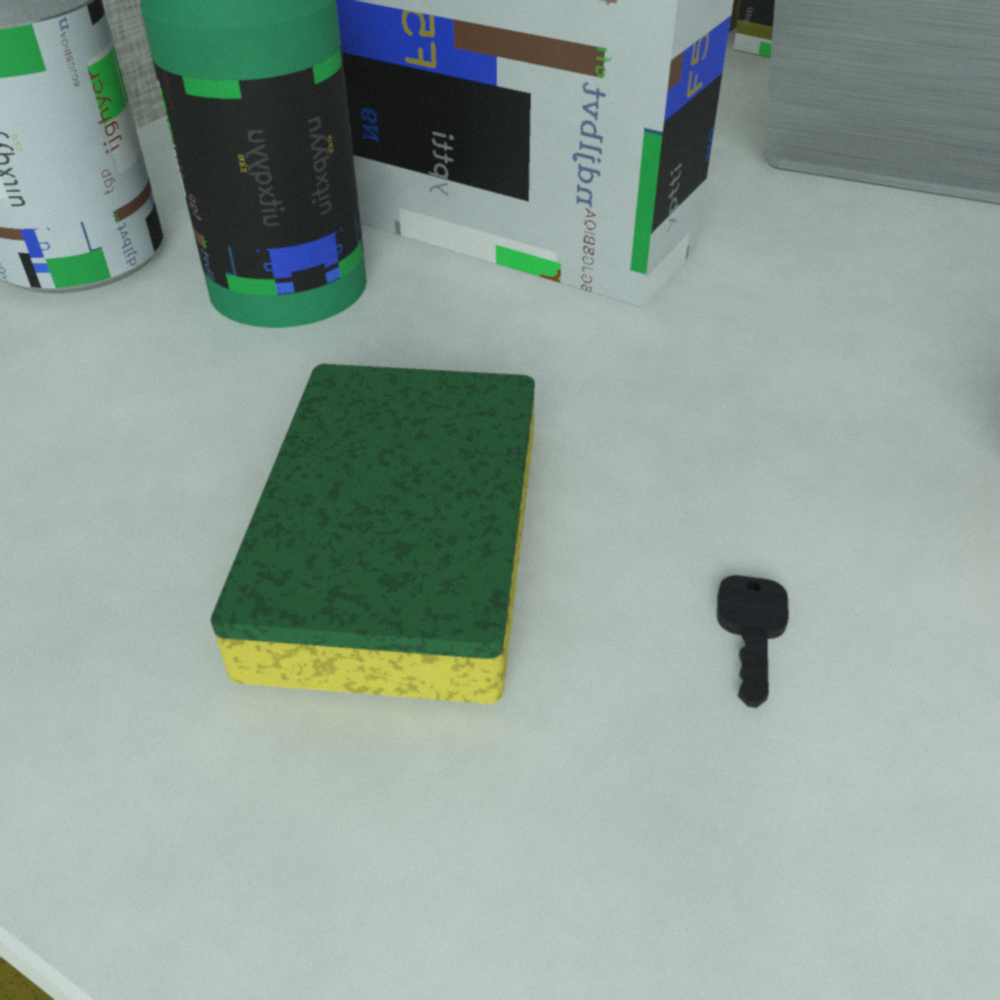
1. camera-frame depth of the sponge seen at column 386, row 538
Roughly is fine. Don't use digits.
twenty-six centimetres
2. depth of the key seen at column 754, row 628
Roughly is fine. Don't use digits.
twenty-seven centimetres
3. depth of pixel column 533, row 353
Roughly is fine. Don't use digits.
thirty-seven centimetres
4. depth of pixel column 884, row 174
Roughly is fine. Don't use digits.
forty-seven centimetres
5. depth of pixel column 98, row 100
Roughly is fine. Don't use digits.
thirty-seven centimetres
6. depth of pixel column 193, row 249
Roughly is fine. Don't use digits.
forty-three centimetres
